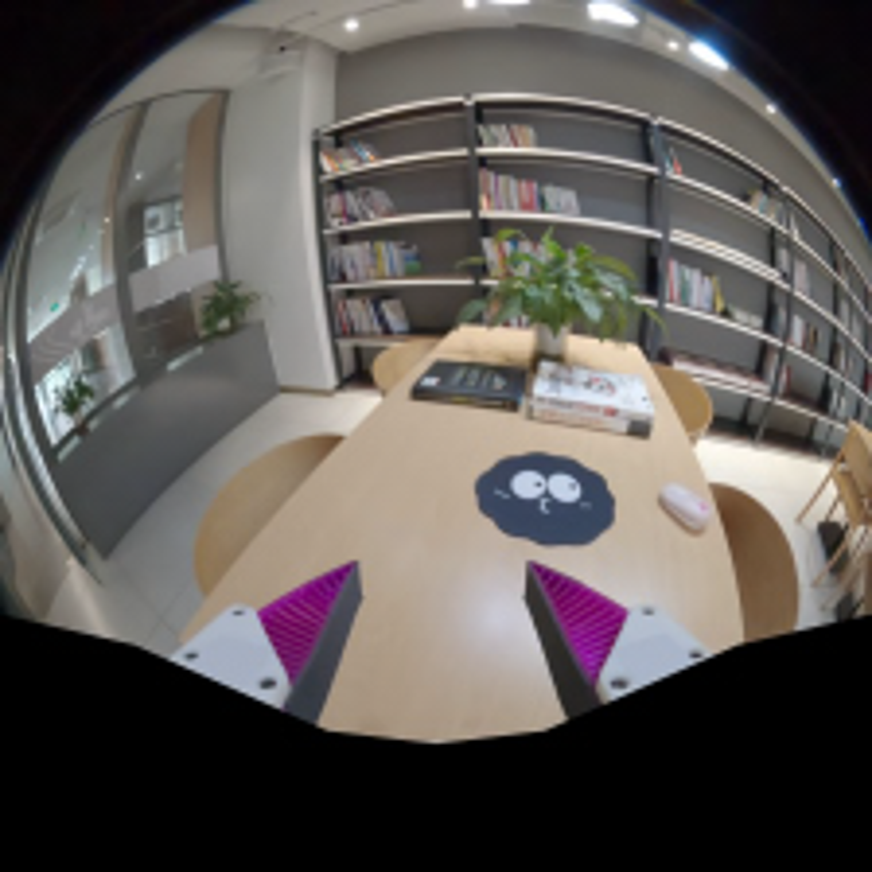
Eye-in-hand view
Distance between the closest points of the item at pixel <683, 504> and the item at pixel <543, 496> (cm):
7.9 centimeters
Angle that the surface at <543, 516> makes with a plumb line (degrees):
89 deg
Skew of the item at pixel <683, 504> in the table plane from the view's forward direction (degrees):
28 deg
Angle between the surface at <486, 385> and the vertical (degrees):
89 deg
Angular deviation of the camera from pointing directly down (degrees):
56 deg
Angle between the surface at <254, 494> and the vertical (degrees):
36 deg
